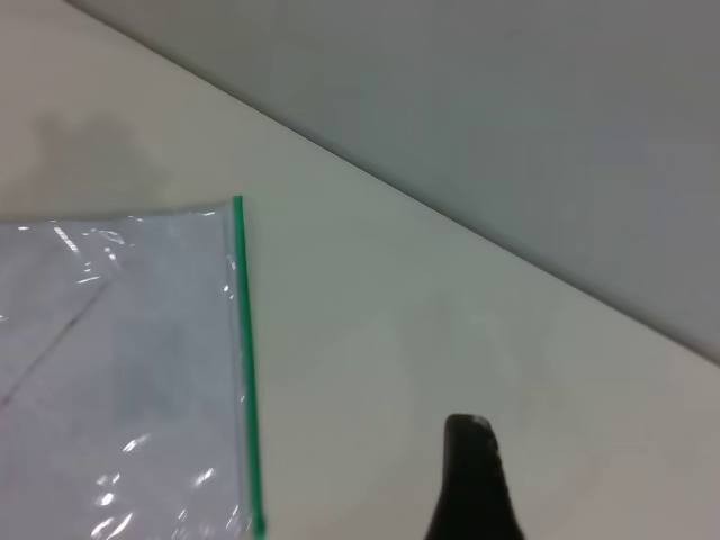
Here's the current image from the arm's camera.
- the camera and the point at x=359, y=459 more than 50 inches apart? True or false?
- False
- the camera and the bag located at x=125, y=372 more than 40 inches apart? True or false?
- False
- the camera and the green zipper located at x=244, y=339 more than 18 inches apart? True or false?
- True
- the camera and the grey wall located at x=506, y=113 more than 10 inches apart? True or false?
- True
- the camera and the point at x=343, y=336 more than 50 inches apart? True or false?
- False
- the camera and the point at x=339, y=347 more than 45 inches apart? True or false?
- False
